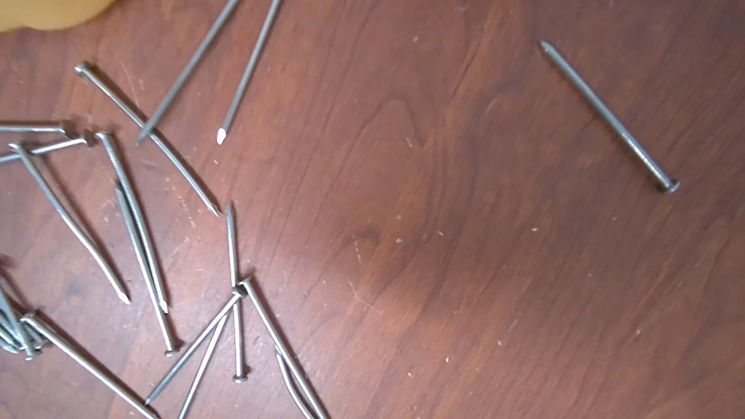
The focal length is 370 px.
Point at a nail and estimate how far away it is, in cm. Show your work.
Location: (666, 183)
Edges: (540, 46), (674, 191)
Size in the image = sqrt((674 - 540)**2 + (191 - 46)**2) = 197 px
Physical size ~ 7.4 cm
Distance from the camera = focal length * physical size / size in the image = 370 * 7.4 / 197 = 13.9 cm
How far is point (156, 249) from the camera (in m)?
0.160
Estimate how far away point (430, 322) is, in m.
0.162
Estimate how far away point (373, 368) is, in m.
0.167
